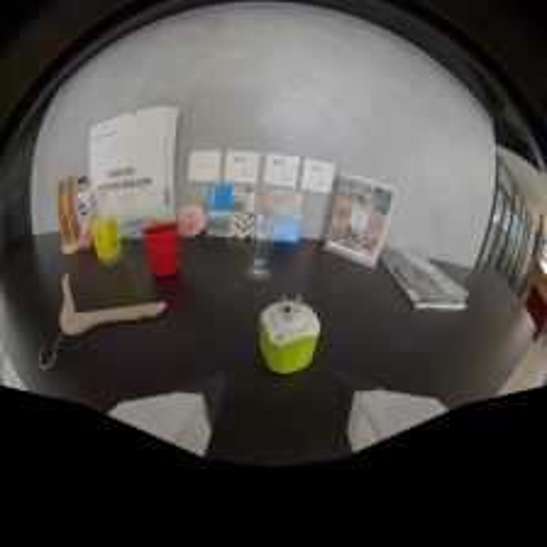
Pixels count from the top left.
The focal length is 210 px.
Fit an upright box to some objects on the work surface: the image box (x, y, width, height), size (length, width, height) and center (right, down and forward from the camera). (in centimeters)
green travel adapter: [259, 295, 61, 79]; [5.7, 4.8, 8.3]; [1.3, 7.7, 22.8] cm

